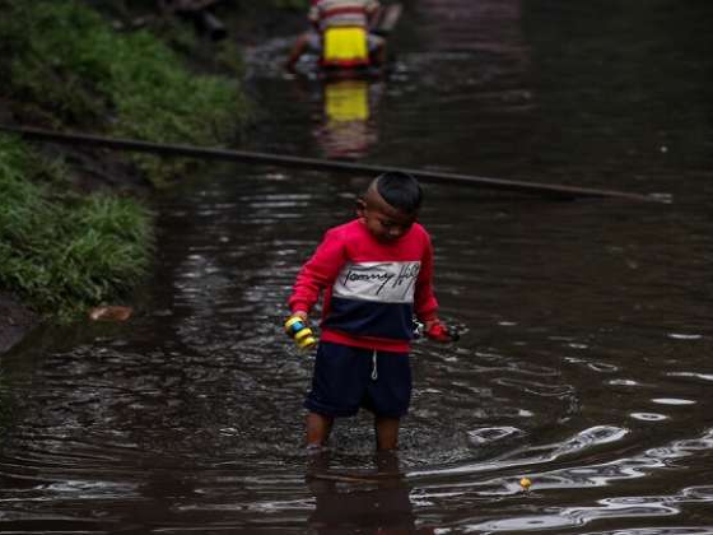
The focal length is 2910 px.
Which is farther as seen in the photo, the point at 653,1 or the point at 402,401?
the point at 653,1

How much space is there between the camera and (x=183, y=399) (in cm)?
1507

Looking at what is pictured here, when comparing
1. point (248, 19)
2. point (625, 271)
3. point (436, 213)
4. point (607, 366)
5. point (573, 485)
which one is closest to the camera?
point (573, 485)

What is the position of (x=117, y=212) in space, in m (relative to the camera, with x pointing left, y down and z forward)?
(1.72, -0.40, 20.97)

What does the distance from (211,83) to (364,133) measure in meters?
2.56

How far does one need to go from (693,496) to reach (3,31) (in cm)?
1669

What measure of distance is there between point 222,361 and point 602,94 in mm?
17985

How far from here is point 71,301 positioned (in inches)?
726

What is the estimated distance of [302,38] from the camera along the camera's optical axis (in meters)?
39.7

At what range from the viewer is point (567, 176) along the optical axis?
1000 inches

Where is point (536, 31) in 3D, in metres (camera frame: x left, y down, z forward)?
(-2.89, -3.79, 46.78)

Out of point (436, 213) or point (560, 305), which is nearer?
point (560, 305)

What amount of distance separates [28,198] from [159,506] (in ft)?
27.2

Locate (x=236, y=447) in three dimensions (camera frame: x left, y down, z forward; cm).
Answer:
(56, 84, 1365)

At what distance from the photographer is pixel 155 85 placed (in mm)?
31277

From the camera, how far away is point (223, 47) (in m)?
40.6

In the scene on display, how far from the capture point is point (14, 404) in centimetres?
1491

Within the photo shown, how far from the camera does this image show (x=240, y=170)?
27440 millimetres

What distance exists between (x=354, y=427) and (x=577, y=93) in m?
20.2

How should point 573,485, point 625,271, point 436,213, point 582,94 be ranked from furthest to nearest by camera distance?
1. point 582,94
2. point 436,213
3. point 625,271
4. point 573,485

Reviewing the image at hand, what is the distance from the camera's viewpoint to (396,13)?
43.6 metres

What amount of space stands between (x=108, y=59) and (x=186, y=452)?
17.4m

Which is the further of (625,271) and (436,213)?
(436,213)
